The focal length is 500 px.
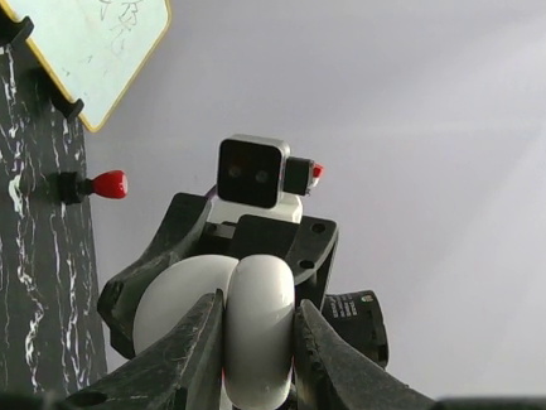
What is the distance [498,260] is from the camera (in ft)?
2.570

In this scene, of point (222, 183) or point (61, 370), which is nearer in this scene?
point (222, 183)

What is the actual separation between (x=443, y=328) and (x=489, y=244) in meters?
0.153

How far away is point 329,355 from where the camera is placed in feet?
0.314

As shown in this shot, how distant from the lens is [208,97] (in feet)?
2.547

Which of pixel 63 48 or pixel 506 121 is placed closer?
pixel 63 48

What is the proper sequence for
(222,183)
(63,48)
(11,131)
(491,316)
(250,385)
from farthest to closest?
(491,316) > (63,48) > (11,131) > (222,183) > (250,385)

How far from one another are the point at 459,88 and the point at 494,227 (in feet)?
0.741

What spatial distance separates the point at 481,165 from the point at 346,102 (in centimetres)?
23.5

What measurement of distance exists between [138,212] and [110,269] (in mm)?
97

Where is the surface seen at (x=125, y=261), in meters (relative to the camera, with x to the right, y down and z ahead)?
(-0.227, 0.088, 0.752)

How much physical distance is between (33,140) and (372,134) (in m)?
0.487

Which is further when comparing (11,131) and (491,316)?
(491,316)

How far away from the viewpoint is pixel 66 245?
0.598 metres

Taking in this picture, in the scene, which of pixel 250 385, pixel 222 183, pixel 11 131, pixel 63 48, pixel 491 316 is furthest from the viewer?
pixel 491 316

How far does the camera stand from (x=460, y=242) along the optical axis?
78.2cm

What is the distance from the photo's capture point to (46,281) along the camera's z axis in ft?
1.719

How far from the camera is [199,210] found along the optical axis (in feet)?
0.934

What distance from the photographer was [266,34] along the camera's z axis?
2.582 ft

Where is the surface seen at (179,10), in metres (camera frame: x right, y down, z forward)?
(-0.144, -0.298, 0.781)

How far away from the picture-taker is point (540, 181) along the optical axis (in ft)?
2.605

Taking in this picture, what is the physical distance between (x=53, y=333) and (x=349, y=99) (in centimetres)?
53.9

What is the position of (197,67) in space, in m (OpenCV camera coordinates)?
(-0.117, -0.211, 0.778)
